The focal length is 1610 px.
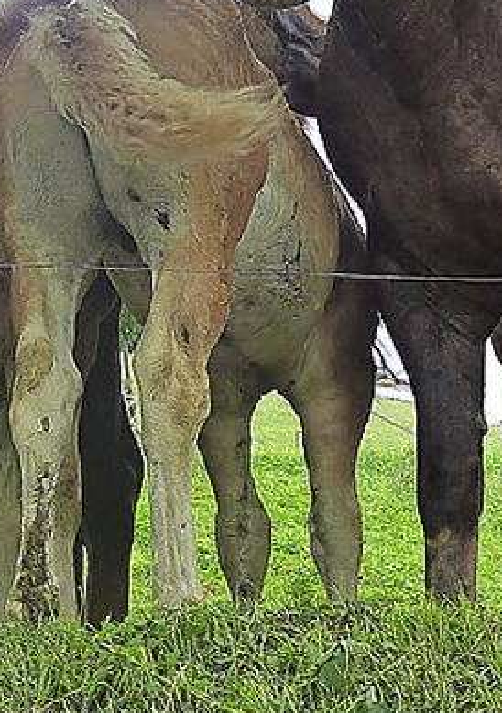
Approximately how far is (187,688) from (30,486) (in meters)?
1.11

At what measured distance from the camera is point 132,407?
6.69 meters

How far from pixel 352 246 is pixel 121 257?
4.00 feet

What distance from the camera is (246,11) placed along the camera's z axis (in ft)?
19.2

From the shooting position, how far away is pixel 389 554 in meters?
12.9

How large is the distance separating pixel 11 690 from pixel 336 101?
8.14 ft

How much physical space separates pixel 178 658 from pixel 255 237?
1.89m

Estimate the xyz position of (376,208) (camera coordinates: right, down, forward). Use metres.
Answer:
(0.43, -0.51, 5.54)

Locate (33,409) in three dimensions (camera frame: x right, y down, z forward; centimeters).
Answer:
(-67, 16, 496)

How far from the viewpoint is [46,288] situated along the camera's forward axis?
5.10 m

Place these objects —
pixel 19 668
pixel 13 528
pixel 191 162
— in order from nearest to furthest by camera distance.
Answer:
pixel 19 668 < pixel 191 162 < pixel 13 528

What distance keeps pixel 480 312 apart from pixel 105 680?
2.11 meters

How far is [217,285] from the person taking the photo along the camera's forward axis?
16.4 ft

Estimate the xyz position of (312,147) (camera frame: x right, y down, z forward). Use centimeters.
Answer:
(24, -80, 615)

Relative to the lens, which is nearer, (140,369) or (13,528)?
(140,369)

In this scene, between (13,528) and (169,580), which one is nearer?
(169,580)

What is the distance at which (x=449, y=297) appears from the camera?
5.53m

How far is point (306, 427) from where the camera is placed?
6.17 m

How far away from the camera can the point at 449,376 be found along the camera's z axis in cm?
558

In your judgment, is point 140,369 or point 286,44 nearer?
point 140,369

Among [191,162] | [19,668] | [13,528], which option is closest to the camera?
[19,668]

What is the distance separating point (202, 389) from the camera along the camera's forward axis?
490cm

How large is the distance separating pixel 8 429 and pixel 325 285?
52.6 inches
